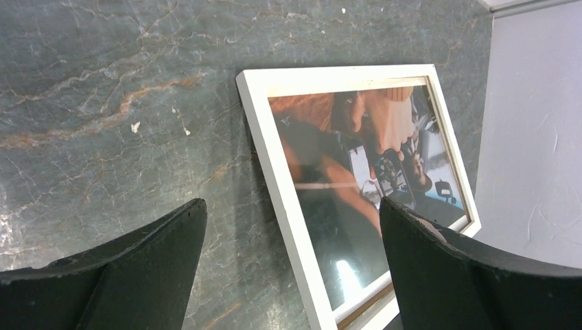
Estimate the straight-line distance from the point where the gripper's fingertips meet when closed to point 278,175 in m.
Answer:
0.167

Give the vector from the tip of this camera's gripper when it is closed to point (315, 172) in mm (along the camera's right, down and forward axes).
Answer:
(27, -10, 227)

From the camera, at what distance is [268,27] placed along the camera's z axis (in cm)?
34.6

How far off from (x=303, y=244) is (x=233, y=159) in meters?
0.123

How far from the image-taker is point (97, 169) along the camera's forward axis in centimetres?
25.2

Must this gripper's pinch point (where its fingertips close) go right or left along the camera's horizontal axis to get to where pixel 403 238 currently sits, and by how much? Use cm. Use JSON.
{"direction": "right", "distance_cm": 4.4}

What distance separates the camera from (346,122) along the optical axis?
16.74 inches

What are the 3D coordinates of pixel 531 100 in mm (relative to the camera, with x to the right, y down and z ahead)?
(637, -178, 794)

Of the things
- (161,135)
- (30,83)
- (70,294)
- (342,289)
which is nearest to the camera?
(70,294)

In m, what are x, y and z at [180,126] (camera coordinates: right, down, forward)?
(-0.114, -0.039, 0.294)

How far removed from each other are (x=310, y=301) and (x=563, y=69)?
877mm

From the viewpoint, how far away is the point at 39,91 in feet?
0.726

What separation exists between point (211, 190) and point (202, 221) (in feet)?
0.623

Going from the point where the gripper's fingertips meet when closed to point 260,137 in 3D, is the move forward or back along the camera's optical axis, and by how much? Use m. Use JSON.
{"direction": "forward", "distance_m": 0.164}

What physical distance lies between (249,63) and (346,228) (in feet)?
0.782

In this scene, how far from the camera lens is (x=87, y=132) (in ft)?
0.800

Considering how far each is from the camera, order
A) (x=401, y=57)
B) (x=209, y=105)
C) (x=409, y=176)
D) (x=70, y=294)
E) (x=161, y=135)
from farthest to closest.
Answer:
(x=401, y=57)
(x=409, y=176)
(x=209, y=105)
(x=161, y=135)
(x=70, y=294)

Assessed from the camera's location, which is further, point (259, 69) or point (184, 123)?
point (259, 69)

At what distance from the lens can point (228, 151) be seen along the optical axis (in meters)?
0.331

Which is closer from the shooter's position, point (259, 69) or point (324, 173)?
point (259, 69)

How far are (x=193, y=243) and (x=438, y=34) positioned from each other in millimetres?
675

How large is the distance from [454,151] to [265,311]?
455 millimetres

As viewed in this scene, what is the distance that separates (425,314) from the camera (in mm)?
95

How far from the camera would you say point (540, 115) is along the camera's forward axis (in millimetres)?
782

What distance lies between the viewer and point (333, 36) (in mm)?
417

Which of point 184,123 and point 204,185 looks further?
point 204,185

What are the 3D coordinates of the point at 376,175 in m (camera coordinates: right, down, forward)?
(0.121, 0.015, 0.447)
